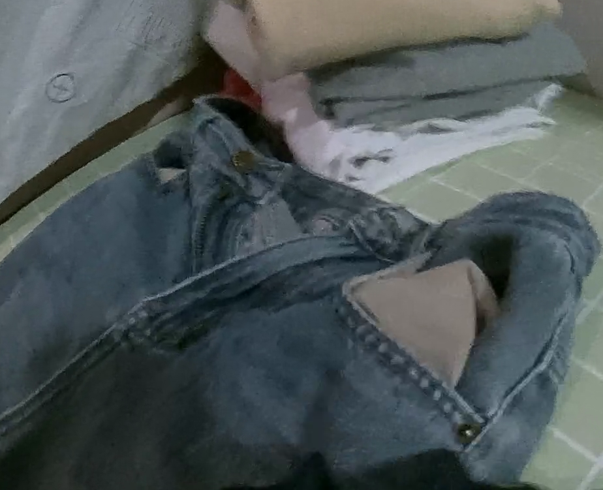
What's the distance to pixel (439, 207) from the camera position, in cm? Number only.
30.5
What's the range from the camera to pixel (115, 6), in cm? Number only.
43.7
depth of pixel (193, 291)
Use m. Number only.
0.243
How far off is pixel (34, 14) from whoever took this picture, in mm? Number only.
388
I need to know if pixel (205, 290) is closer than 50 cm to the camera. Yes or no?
Yes.
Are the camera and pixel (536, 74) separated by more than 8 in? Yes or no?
Yes.
